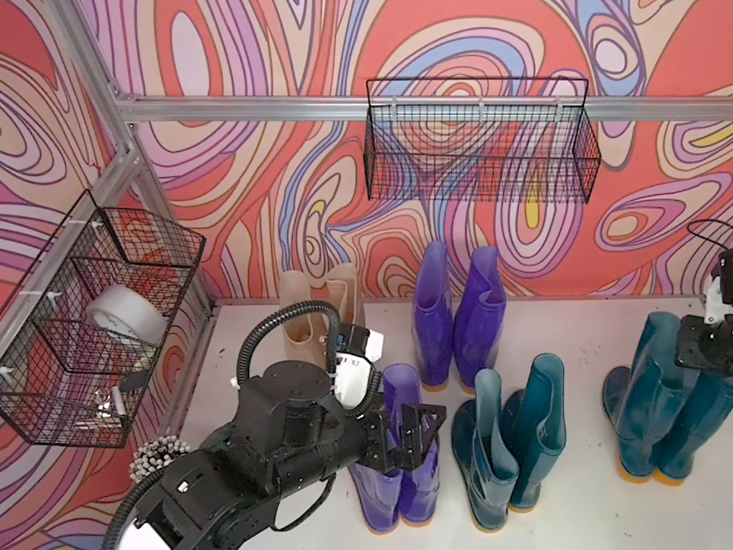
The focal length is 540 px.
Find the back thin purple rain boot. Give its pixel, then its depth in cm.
(432, 307), 85.4 cm
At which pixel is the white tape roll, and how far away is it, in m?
(126, 311), 0.752 m
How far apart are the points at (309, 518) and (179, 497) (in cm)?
14.6
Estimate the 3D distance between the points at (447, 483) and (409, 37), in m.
0.744
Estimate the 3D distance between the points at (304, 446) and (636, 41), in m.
0.835
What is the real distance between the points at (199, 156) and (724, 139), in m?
0.965
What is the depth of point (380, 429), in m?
0.523
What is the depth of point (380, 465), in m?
0.535
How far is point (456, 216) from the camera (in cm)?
111.6
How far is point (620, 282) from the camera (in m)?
1.248
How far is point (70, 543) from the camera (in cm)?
81.1
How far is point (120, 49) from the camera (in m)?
0.848
